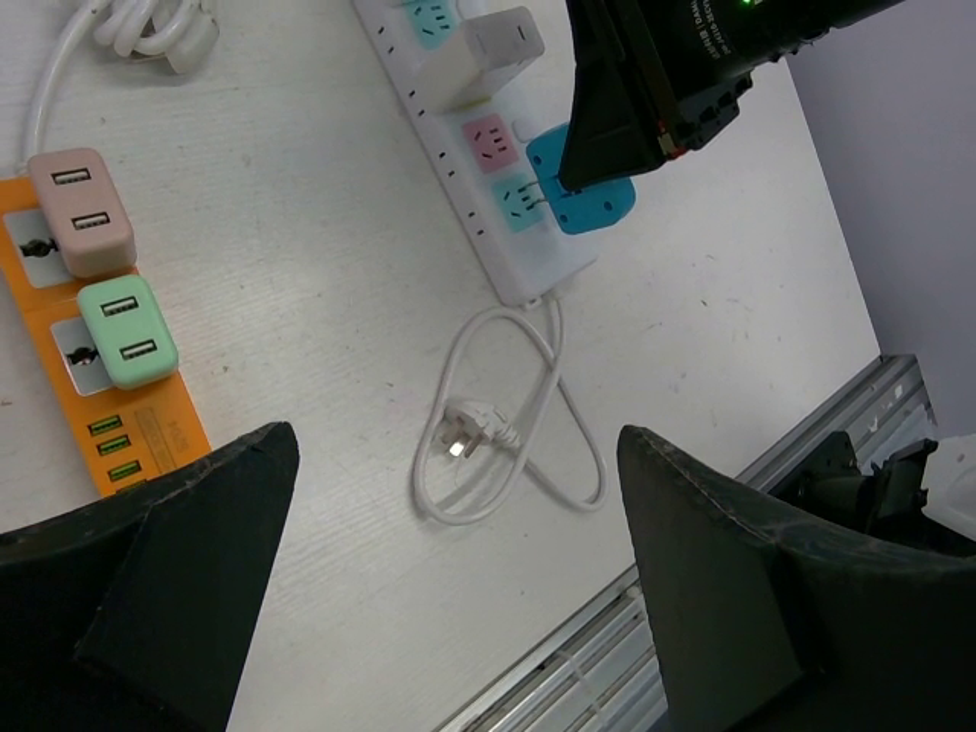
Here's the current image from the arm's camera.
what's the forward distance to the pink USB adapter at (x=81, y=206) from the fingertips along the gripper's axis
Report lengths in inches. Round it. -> 4
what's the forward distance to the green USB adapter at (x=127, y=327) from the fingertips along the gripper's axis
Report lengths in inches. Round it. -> 3
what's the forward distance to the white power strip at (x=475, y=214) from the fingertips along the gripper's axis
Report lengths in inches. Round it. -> 10
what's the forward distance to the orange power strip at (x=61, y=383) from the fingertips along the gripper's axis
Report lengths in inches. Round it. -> 3
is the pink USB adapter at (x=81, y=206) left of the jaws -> yes
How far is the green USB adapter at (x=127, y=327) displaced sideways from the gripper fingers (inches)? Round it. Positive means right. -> -5
